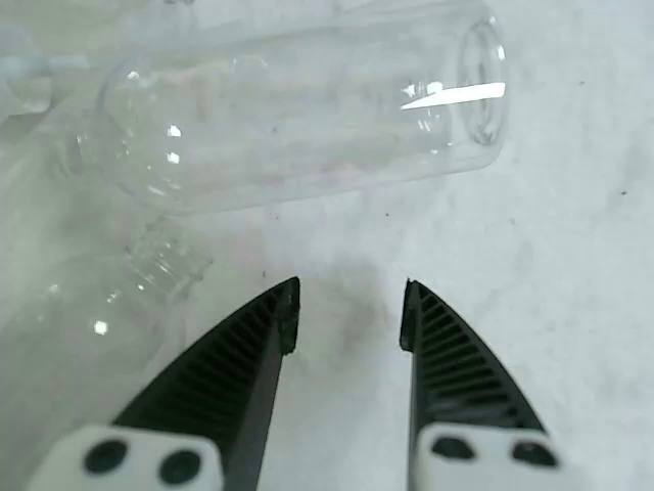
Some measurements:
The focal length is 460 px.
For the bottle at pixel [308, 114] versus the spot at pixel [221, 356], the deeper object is the bottle at pixel [308, 114].
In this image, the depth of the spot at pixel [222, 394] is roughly 9.1 cm.
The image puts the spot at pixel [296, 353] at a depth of 14.2 cm.
